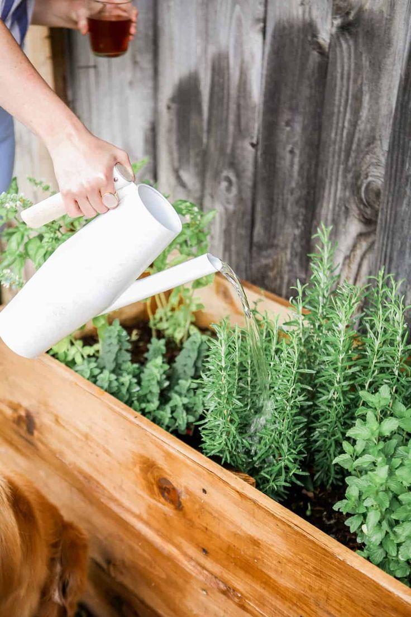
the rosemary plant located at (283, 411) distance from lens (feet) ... 4
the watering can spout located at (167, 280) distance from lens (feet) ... 3
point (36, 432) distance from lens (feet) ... 5
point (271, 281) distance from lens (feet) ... 5
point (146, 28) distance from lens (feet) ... 5
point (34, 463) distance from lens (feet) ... 5
